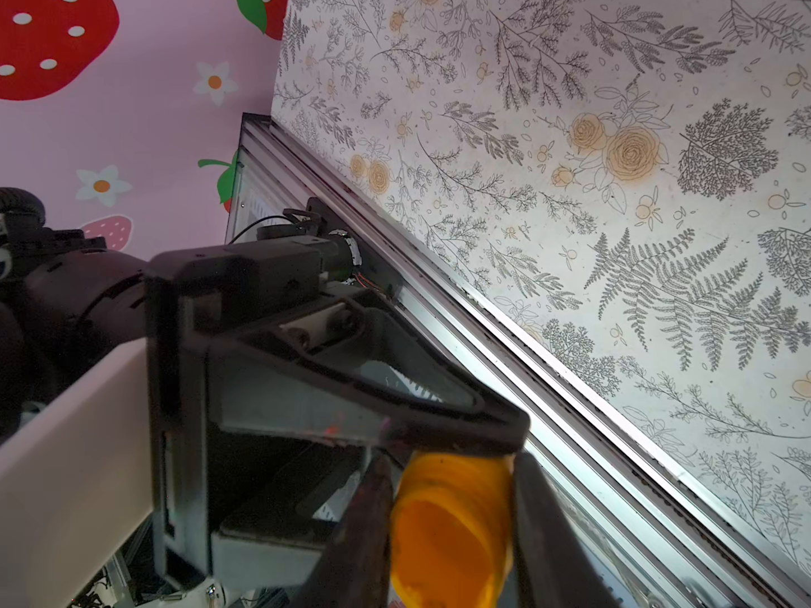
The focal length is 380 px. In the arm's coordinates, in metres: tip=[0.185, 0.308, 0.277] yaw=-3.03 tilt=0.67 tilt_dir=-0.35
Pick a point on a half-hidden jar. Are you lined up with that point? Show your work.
Half-hidden jar: pixel (450, 530)
Where the gripper would land if lowered straight down: (452, 480)
Offset right in the picture ≈ 0.009 m
Offset up in the picture ≈ 0.001 m
Picture right, in the arm's axes = (cos(yaw), sin(yaw)) = (cos(-3.03), sin(-3.03)) = (-0.994, -0.111)
Picture up, in the arm's axes = (-sin(yaw), cos(yaw)) = (0.111, -0.994)
Move = offset right × picture right + offset up × picture up = 0.009 × (-0.994, -0.111) + 0.001 × (0.111, -0.994) = (-0.009, -0.002) m
New position = tip + move = (0.185, 0.308) + (-0.009, -0.002) = (0.176, 0.306) m
Distance to move = √((-0.009)² + (-0.002)²) = 0.009 m
Lined up (within 0.02 m)? 0.009 < 0.02, so yes
